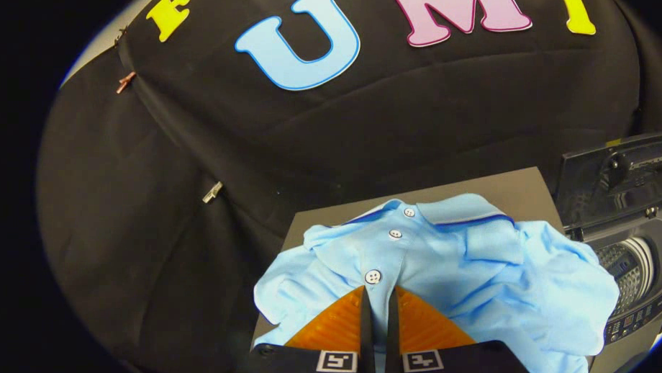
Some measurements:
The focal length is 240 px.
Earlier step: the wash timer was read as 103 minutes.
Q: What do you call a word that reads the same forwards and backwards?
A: A palindrome
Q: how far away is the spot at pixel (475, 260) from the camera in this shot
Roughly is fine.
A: 13 cm
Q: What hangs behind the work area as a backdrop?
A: A black cloth with colourful letters
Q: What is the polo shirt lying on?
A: The polo shirt is lying on a greyish table.
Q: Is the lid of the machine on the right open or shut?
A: The lid is open.
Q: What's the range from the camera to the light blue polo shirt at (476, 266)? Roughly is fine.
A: 13 cm
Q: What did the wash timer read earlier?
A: 103 minutes
